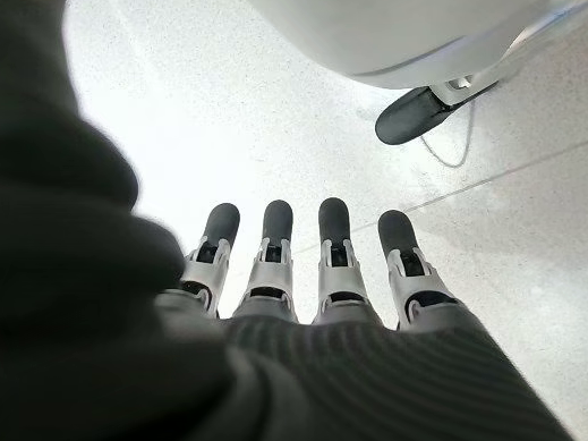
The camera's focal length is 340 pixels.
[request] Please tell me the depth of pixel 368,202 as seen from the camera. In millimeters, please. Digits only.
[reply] 583
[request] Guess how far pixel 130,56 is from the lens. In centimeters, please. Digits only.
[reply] 66
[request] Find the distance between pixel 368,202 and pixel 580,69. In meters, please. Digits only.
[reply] 0.34
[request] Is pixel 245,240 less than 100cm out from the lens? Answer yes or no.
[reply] yes
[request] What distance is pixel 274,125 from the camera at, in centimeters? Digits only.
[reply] 60
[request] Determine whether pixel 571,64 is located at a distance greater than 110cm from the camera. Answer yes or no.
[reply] no
